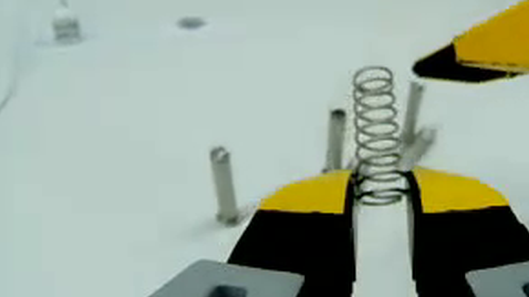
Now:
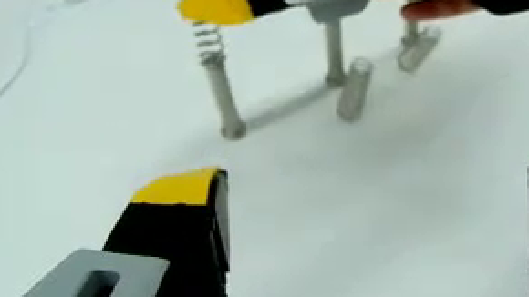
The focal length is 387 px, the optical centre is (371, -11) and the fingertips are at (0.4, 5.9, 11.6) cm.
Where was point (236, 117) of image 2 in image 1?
[233, 206]
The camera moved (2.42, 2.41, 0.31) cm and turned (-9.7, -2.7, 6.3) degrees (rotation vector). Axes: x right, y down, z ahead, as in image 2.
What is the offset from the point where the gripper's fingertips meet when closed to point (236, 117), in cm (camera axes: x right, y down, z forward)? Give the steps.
Same point in image 1: (233, 206)
Lens distortion: large, but it mostly cancels out here
Corrected for the turn = (233, 206) rotated by (9.7, 2.7, -6.3) degrees = (282, 136)
Disparity in x = 282 - 236 = 46 px
Pixels from centre = 282 - 371 = -89 px
Depth = (focal length × move right - pixels from centre × move ahead) / disparity = (387 × 2.42 - (-89) × 0.31) / 46 = (936.54 - (-27.59)) / 46 = 964.13 / 46 = 21.0 cm
Right of the camera ≈ -8.0 cm
Down from the camera ≈ 7.6 cm
Offset = (right, down, depth) - fingertips = (-8.0, 7.6, 21.0) - (0.4, 5.9, 11.6) = (-8.4, 1.7, 9.4) cm
Is that point where the fingertips would close? no
